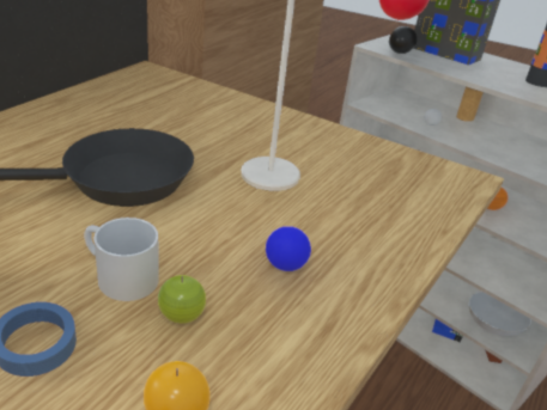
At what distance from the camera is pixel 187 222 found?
90.4 centimetres

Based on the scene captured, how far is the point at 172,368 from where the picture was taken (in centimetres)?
57.4

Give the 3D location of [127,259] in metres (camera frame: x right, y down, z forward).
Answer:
(-0.191, 0.072, 0.698)

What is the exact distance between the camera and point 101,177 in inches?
38.77

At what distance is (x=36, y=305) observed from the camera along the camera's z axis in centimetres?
67.6

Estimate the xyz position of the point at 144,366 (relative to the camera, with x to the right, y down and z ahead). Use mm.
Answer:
(-157, 197, 650)

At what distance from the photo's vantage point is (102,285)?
0.736 metres

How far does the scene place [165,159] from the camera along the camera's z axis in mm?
1064

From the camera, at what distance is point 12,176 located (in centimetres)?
87.0

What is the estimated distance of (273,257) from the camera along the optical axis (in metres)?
0.800

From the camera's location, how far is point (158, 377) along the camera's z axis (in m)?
0.566
